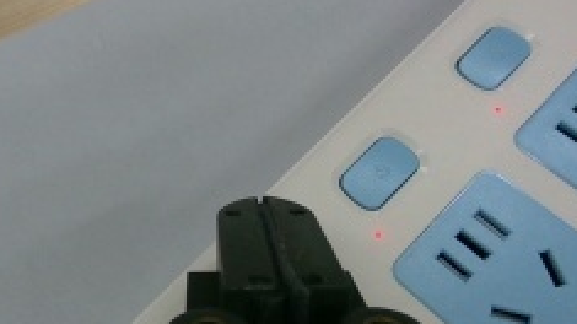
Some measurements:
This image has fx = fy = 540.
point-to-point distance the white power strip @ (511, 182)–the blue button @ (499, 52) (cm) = 3.4
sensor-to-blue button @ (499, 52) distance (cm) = 12.8
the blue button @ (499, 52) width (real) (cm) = 1.1
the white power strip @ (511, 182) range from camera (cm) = 11.6
